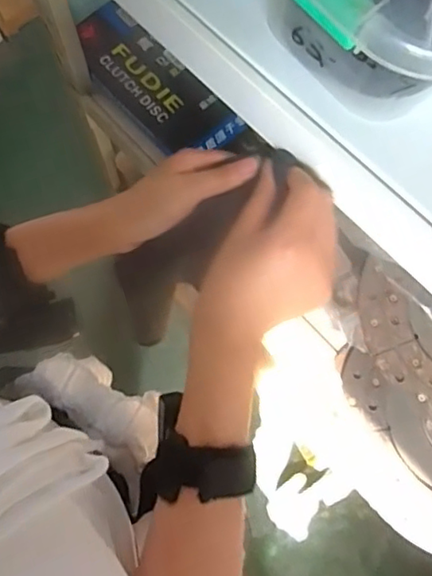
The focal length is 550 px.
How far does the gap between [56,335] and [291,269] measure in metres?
0.19

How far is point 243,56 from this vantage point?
33.9 cm

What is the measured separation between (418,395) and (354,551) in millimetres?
817

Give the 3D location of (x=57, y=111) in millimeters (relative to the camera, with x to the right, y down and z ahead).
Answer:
(-475, -530, 1573)

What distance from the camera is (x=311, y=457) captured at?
1.32 meters

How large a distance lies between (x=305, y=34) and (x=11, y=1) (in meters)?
1.42

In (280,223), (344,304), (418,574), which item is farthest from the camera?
(418,574)

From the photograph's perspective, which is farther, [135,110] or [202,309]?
[135,110]

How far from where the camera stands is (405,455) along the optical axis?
2.076 feet

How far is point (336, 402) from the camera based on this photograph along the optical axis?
1.32 meters

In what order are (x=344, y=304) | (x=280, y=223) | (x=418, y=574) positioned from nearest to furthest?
1. (x=280, y=223)
2. (x=344, y=304)
3. (x=418, y=574)

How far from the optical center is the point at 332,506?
4.350 ft

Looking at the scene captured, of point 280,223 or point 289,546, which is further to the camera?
point 289,546

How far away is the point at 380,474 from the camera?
1261 mm

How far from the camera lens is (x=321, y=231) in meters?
0.34

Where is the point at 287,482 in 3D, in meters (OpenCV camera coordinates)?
(0.153, 0.397, 1.323)

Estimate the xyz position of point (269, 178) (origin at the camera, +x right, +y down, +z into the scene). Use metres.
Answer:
(0.037, -0.077, 0.374)

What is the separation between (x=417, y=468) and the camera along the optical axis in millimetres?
632

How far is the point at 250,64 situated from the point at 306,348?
1.06 metres

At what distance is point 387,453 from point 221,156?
3.331 feet

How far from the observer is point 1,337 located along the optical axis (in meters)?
0.42

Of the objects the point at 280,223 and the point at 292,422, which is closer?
the point at 280,223
